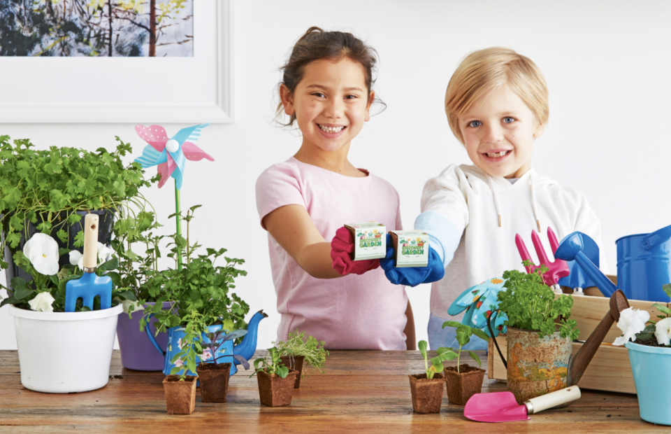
11 centimetres: is the white plastic pot at column 65, row 349 wider than that? -> Yes.
Width across the pinwheel at column 171, row 158, please. In centimetres, please. Round it. Say it as you would aloud. -> Fourteen centimetres.
The rusty tin watering can at column 553, row 355 and the pinwheel at column 171, row 158: which of them is farther from the lens? -> The pinwheel.
